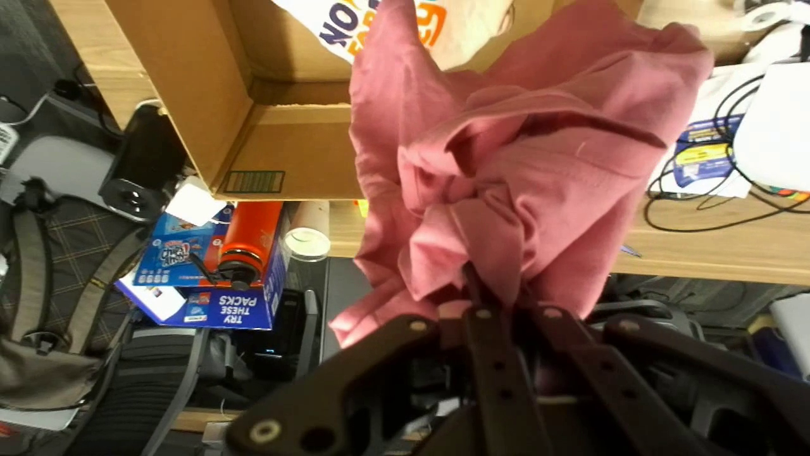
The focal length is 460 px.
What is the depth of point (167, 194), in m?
0.782
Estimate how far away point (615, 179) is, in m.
0.166
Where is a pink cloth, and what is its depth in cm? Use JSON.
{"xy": [510, 152], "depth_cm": 17.0}
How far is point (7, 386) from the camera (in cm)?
129.4
